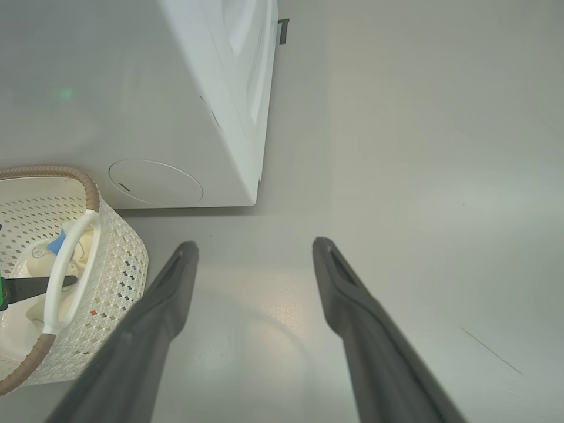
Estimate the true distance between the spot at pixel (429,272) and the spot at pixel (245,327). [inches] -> About 8.2 inches apart.
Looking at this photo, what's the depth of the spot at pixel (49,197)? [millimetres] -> Depth: 325 millimetres.
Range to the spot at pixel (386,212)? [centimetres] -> 35.8 centimetres or so.
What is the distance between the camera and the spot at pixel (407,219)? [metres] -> The depth is 0.352 metres.
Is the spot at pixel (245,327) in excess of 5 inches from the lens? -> yes
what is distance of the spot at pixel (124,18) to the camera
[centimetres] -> It's roughly 15.0 centimetres from the lens.
